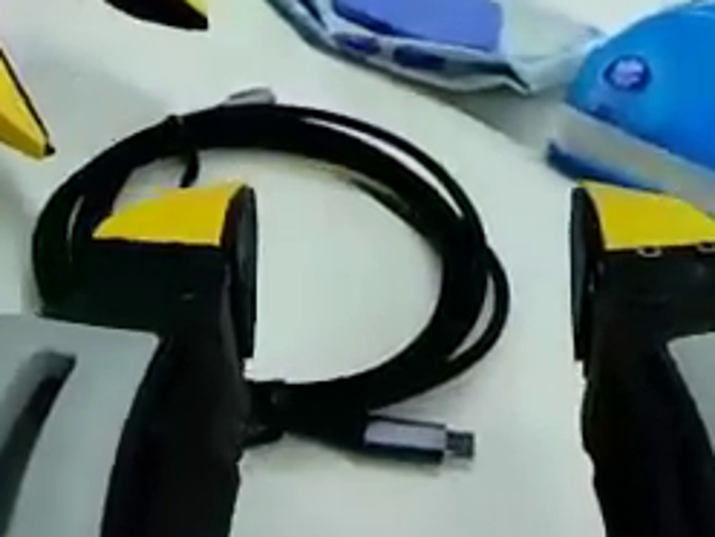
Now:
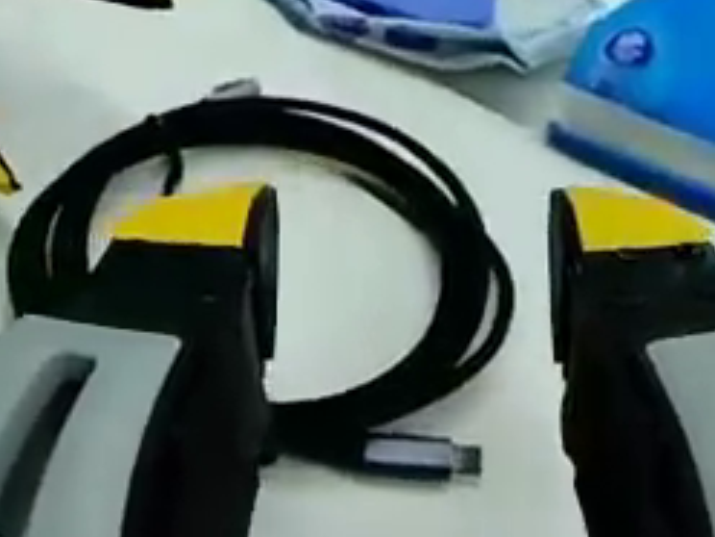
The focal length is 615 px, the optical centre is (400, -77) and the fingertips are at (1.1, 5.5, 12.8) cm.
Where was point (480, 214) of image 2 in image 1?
[481, 221]
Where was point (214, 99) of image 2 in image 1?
[231, 105]
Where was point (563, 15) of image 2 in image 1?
[565, 43]
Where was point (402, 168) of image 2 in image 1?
[408, 177]
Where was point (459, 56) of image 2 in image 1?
[466, 76]
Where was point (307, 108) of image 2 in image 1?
[320, 117]
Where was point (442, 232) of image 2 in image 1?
[443, 237]
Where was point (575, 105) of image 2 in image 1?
[573, 126]
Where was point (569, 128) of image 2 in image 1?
[567, 148]
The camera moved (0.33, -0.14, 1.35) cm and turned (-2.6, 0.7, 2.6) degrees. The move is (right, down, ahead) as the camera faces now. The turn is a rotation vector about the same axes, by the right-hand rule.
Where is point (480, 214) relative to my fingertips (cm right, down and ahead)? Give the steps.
Same point in image 1: (481, 221)
Lens distortion: too large to triangulate
Depth by eye ≈ 17.7 cm
Right of the camera ≈ 2.5 cm
Down from the camera ≈ 9.2 cm
Offset = (right, down, depth) - fingertips = (2.5, 9.2, 17.7) - (1.1, 5.5, 12.8) = (1.4, 3.7, 4.9) cm
Would closing now pinch that exact spot? no
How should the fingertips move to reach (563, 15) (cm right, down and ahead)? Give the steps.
Same point in image 1: (565, 43)
Lens distortion: small
With the camera's turn undone = (565, 43) rotated by (2.6, -0.7, -2.6) degrees = (560, 7)
Shift in y = 7 - 15 = -8 px, too small to triangulate
Depth by eye ≈ 29.2 cm
Right of the camera ≈ 8.0 cm
Down from the camera ≈ 4.6 cm
Offset = (right, down, depth) - fingertips = (8.0, 4.6, 29.2) - (1.1, 5.5, 12.8) = (6.9, -0.9, 16.4) cm
Would closing now pinch that exact spot? no
